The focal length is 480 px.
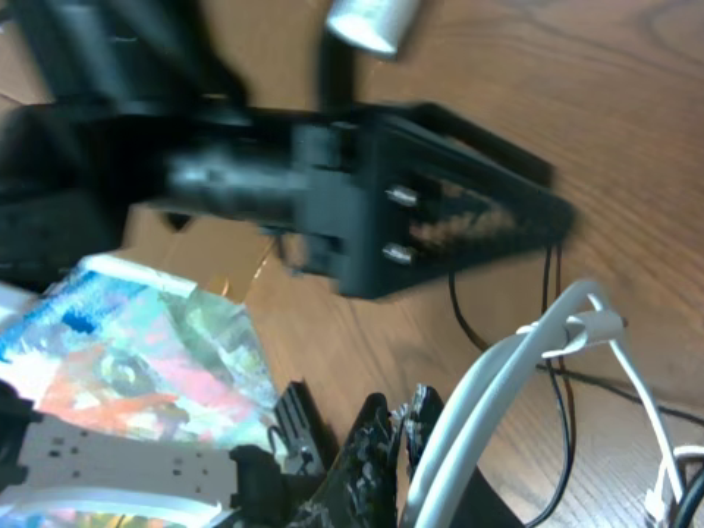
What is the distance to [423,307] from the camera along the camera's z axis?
1.969 feet

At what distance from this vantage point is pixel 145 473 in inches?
17.40

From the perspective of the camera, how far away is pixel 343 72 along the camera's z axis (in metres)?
0.188

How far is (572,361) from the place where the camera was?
0.417 metres

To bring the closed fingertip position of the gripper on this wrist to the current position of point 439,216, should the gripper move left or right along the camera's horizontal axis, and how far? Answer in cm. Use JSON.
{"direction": "right", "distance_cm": 2.4}

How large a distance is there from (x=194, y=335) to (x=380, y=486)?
1.088 metres

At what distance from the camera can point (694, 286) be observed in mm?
355

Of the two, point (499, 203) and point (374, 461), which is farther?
point (499, 203)

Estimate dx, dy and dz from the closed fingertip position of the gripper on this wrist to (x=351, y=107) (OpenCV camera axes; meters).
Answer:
(-0.008, -0.096, 0.093)

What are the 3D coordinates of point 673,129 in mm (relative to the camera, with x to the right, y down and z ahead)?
(297, -124, 411)

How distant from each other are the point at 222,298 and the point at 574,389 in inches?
32.03

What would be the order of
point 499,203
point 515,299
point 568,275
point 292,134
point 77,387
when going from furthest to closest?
point 77,387 → point 515,299 → point 568,275 → point 292,134 → point 499,203

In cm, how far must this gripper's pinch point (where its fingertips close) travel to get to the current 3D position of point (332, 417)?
60.4

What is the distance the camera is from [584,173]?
47.3 cm

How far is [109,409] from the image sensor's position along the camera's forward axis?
1.086m

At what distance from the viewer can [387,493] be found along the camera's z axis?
0.061 m

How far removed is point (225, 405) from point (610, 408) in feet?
3.290

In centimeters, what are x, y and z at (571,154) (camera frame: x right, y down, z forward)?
(23.8, -11.8, 49.5)

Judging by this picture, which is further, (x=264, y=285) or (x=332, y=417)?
(x=264, y=285)

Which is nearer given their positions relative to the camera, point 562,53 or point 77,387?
point 562,53

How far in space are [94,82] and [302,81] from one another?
753mm

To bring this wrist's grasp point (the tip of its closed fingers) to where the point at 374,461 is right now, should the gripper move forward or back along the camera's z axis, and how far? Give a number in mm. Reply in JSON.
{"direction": "back", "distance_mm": 27}

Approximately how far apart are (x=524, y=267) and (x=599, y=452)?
0.195 meters

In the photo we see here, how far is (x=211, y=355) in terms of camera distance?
1.124m

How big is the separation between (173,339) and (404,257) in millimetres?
998

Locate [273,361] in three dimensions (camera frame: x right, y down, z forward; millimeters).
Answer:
(-137, 173, 862)

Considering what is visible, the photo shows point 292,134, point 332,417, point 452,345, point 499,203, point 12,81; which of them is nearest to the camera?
point 499,203
